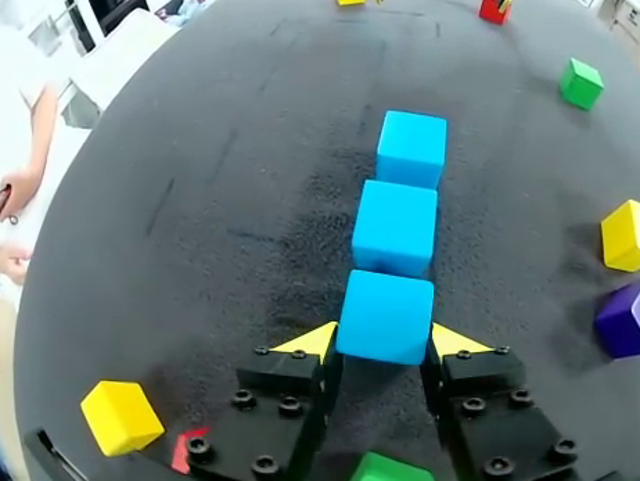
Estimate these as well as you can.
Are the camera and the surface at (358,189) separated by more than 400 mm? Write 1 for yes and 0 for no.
0
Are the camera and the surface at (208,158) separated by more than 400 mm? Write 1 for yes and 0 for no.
0
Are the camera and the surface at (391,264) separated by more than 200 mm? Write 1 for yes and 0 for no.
0
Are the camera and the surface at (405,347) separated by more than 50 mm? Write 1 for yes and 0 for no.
1
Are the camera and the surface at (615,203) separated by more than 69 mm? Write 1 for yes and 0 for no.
1
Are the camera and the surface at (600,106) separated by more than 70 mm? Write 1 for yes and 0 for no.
1
